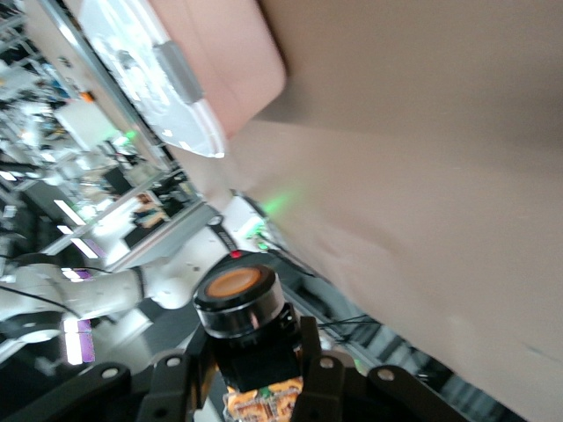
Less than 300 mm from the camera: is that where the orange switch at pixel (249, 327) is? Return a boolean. true
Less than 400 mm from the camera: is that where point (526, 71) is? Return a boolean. true
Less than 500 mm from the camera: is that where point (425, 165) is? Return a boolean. true
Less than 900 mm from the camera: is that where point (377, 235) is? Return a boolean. true
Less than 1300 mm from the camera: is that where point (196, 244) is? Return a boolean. true
